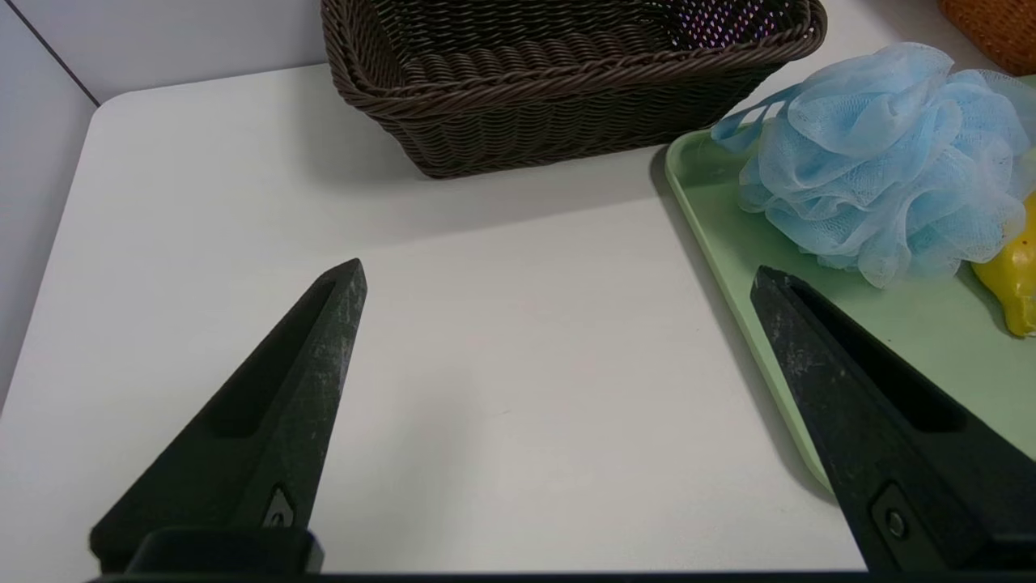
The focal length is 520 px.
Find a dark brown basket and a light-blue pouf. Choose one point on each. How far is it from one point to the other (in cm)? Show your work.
Dark brown basket: pixel (566, 81), depth ≈ 28.3 cm
Light-blue pouf: pixel (882, 154), depth ≈ 25.9 cm
Gap in the image plane ≈ 16.3 cm
Depth gap = 28.3 − 25.9 = 2.4 cm
Straight-line distance = √(gap in the image plane² + depth gap²) = √(16.3² + 2.4²) = 16.5 cm
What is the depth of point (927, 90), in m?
0.252
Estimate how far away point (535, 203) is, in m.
0.367
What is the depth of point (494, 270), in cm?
33.8
